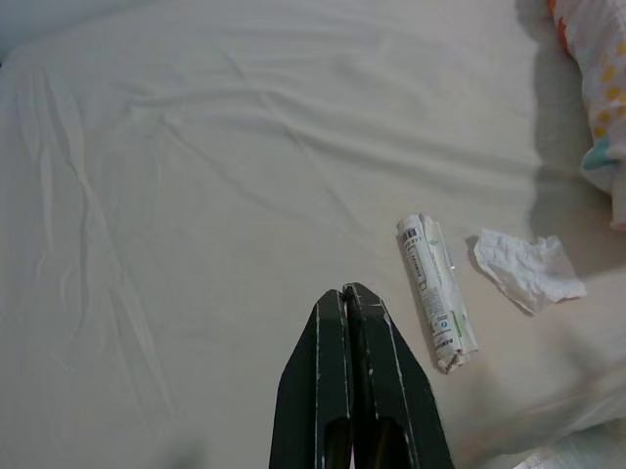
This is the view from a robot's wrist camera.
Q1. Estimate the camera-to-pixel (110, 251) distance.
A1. Approximately 42.6cm.

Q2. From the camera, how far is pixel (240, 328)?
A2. Approximately 36.1cm.

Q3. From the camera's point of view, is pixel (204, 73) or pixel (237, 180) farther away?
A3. Pixel (204, 73).

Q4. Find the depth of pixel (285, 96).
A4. Approximately 53.3cm.

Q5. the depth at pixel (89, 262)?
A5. Approximately 42.1cm.

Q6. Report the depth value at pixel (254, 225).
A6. Approximately 42.1cm.

